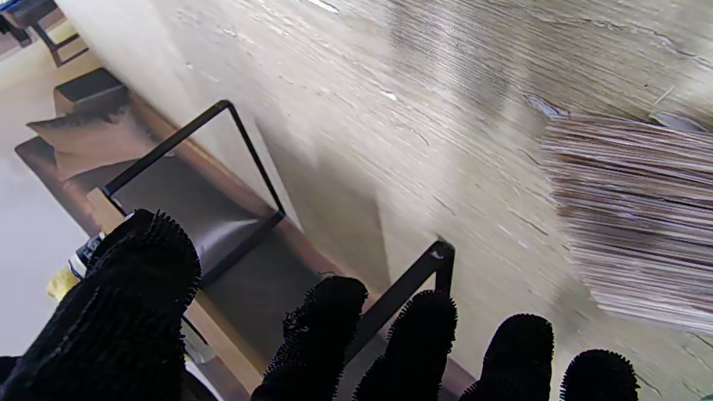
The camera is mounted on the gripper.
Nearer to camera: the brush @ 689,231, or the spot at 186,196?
brush @ 689,231
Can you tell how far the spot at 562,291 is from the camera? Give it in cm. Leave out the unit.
23.7
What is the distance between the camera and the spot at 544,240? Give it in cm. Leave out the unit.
22.0
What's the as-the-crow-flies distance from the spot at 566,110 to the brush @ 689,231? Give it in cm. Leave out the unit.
5.7
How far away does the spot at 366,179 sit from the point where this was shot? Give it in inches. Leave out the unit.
13.1
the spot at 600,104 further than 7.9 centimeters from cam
Yes
